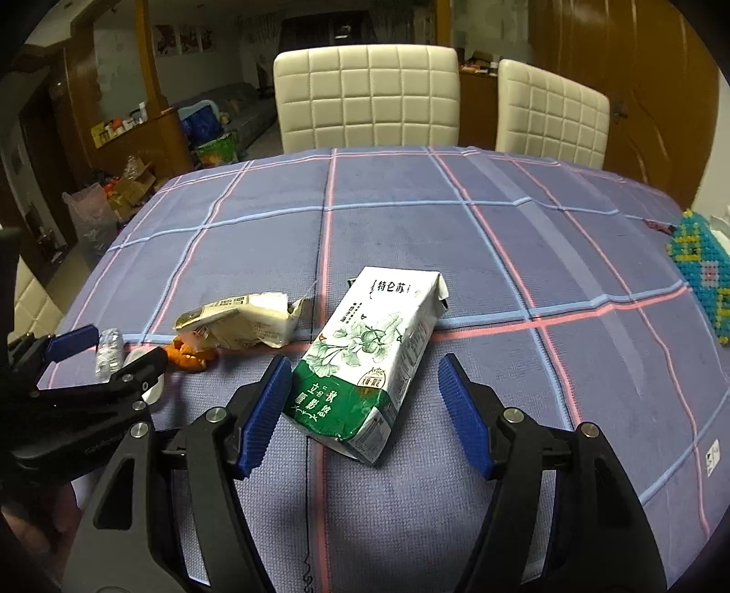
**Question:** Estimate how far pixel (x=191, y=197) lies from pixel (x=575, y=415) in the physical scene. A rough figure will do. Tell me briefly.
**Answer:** The Euclidean distance from pixel (x=575, y=415) to pixel (x=191, y=197) measures 51 cm.

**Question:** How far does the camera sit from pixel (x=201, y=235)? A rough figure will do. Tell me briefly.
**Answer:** Looking through the camera, pixel (x=201, y=235) is about 28 cm away.

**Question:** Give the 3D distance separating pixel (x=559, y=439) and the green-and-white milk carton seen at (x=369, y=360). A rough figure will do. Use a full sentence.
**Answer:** In the real scene, pixel (x=559, y=439) and the green-and-white milk carton seen at (x=369, y=360) are separated by 9 cm, point to point.

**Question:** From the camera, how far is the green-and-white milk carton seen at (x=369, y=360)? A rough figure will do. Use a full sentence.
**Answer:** The green-and-white milk carton seen at (x=369, y=360) lies at roughly 12 cm from the camera.

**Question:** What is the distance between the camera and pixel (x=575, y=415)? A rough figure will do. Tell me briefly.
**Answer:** In camera coordinates, pixel (x=575, y=415) has a depth of 13 cm.

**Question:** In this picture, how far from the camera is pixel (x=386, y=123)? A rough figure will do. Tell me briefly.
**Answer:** The depth at pixel (x=386, y=123) is 53 cm.

